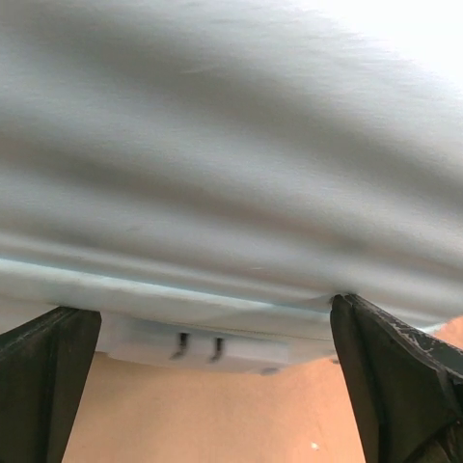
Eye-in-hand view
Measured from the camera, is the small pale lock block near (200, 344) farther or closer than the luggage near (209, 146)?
farther

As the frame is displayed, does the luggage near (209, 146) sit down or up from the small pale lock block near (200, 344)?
up

